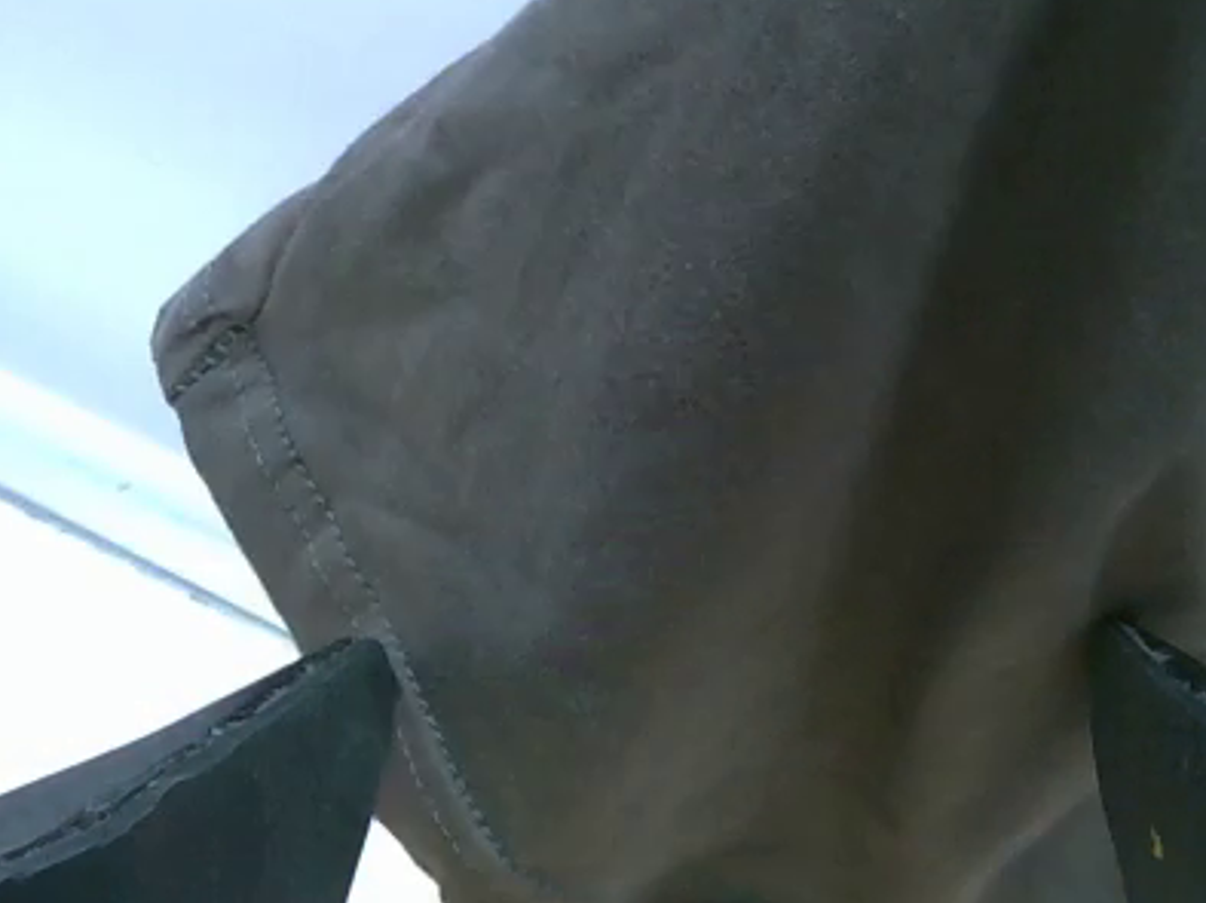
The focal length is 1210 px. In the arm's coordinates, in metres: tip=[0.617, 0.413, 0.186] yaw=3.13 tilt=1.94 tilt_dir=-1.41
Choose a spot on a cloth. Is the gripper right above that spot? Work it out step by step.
Cloth: pixel (993, 231)
Spot straight below the gripper: (735, 657)
Gap right in the image ≈ 0.004 m
Gap up in the image ≈ -0.003 m
Image right, in the arm's axes = (cos(yaw), sin(yaw)) = (cos(3.13), sin(3.13)) = (-1.000, 0.012)
Image up, in the arm's axes = (-sin(yaw), cos(yaw)) = (-0.012, -1.000)
Move = gap right * image right + gap up * image up = 0.004 * (-1.000, 0.012) + (-0.003) * (-0.012, -1.000) = (-0.004, 0.003) m
Goal = tip + move = (0.617, 0.413) + (-0.004, 0.003) = (0.613, 0.416) m
Distance to move = sqrt((-0.004)^2 + 0.003^2) = 0.005 m
Lined up (within 0.02 m)? 0.005 < 0.02, so yes
